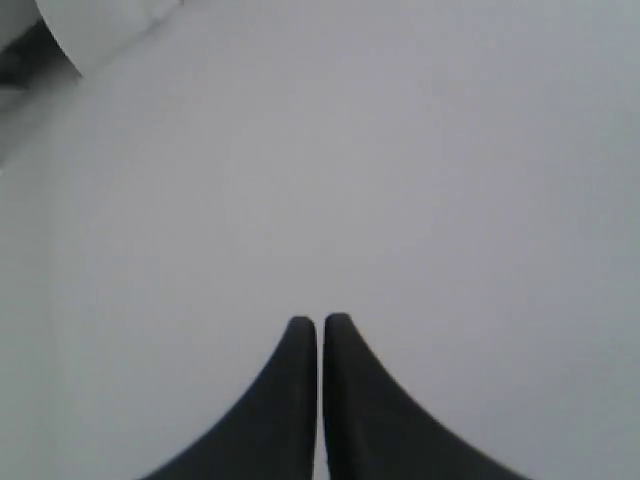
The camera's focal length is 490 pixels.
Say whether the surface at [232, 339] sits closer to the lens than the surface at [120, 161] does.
Yes
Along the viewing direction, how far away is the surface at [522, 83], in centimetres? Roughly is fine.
32 cm
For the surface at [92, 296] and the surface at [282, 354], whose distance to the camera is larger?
The surface at [92, 296]
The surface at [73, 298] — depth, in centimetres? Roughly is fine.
36 cm
